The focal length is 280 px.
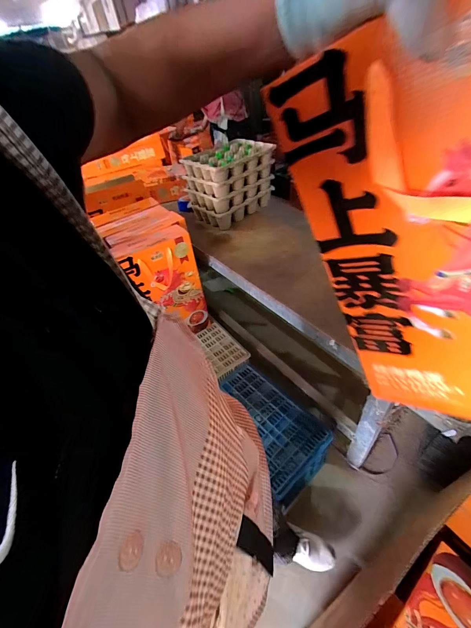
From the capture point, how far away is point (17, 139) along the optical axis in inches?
6.25

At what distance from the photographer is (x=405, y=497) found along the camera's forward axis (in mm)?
1089

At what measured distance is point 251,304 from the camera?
187.7 cm

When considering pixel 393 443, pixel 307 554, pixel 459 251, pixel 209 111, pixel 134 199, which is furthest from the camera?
pixel 209 111

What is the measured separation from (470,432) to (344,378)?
97.1 centimetres

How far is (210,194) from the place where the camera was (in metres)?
1.362

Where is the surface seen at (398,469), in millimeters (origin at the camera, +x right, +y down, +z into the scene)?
(674, 642, 1172)

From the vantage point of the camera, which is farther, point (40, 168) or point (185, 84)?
point (185, 84)

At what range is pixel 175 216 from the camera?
1269mm

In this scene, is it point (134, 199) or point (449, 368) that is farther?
point (134, 199)

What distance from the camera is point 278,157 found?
1504mm

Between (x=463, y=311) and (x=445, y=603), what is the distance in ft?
1.549

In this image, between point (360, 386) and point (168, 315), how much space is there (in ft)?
5.174

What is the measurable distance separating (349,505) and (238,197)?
1.437 m

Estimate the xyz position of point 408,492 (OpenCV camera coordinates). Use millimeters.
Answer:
(668, 691, 1095)

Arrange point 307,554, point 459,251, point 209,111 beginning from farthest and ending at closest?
point 209,111, point 307,554, point 459,251

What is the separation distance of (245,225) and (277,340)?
0.750 metres

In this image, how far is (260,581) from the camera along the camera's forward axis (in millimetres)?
396

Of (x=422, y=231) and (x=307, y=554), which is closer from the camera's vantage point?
(x=422, y=231)

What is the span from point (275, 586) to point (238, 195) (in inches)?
62.17

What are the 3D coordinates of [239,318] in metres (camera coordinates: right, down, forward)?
(0.027, 0.027, 1.875)

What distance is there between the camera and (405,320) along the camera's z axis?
0.374m

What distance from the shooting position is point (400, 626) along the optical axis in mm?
387
